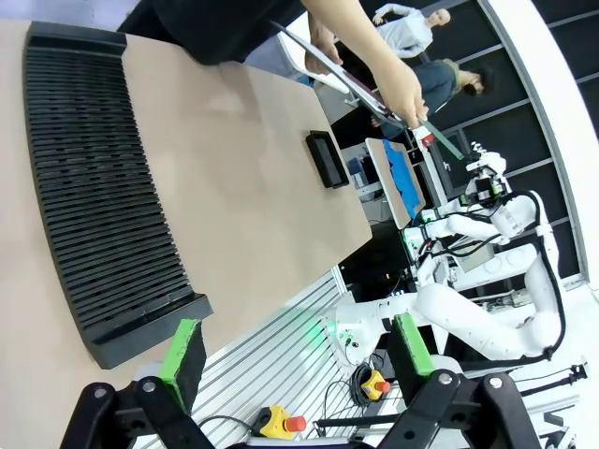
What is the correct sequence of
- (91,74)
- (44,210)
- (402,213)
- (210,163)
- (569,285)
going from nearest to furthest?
(44,210) → (91,74) → (210,163) → (402,213) → (569,285)

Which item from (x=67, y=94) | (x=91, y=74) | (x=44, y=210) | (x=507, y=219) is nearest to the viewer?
(x=44, y=210)

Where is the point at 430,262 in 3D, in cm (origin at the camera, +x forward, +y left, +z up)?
(233.7, -96.1, -23.9)

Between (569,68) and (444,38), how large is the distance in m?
1.807

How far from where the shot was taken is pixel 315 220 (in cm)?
88.5

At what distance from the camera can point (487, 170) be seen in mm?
910

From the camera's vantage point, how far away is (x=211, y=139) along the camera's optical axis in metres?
0.639

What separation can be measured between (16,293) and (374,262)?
2.199m

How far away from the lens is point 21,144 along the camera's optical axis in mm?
309

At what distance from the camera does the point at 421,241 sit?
2.077 m

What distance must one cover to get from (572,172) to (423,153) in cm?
210.2

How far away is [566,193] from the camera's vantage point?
11.677ft

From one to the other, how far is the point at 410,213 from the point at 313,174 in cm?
157.4

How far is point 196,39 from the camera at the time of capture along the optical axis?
63.3 cm

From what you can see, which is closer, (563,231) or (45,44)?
(45,44)

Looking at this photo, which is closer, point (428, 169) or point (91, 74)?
point (91, 74)

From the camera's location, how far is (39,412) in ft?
0.809

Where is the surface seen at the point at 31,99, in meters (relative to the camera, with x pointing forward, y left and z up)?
(0.318, 0.348, 0.169)

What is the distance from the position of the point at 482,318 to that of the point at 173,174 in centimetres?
84.6

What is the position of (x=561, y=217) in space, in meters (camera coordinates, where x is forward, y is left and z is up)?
(3.741, -3.667, 0.170)

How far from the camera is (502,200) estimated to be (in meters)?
0.903

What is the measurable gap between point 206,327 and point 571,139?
4.709m

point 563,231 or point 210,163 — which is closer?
point 210,163
